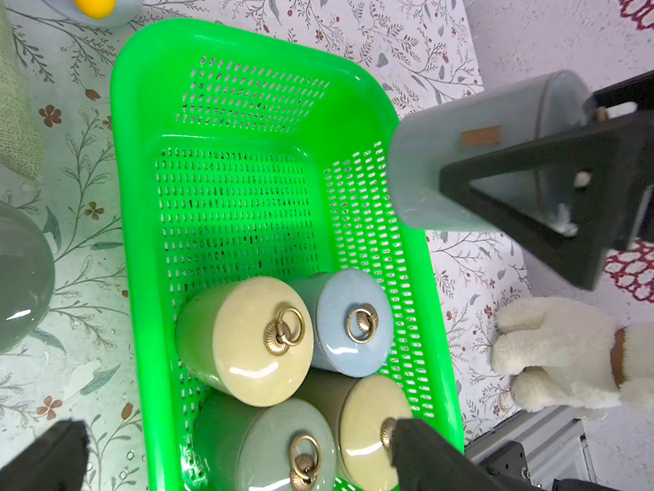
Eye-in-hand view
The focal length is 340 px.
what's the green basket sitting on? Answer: it's on a pale cloth or cover with a floral and leaf print.
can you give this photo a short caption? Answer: a robot gripper holds a grey canister near a bright green basket with more canisters inside.
Which is closer to the camera if you compare pixel (556,437) and the tea canister at pixel (470,153)? Answer: The tea canister at pixel (470,153)
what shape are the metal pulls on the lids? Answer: they're round rings.
distance camera pixel (535,246) Answer: 19.0 centimetres
Pixel (439,57) or pixel (421,117): which one is farther away from the camera? Answer: Pixel (439,57)
